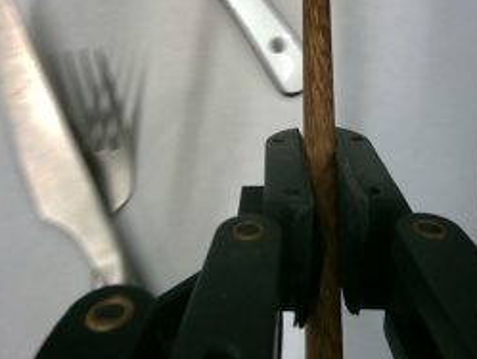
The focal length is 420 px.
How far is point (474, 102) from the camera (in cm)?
17.2
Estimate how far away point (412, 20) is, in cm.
17.8
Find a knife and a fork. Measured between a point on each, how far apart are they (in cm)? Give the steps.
Knife: at (64, 191), depth ≈ 15.3 cm
Fork: at (102, 119), depth ≈ 16.9 cm
Difference in the image plane ≈ 2.8 cm
Depth difference = 16.9 − 15.3 = 1.6 cm
Distance = √(difference in the image plane² + depth difference²) = √(2.8² + 1.6²) = 3.2 cm
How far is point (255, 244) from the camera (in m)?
0.07
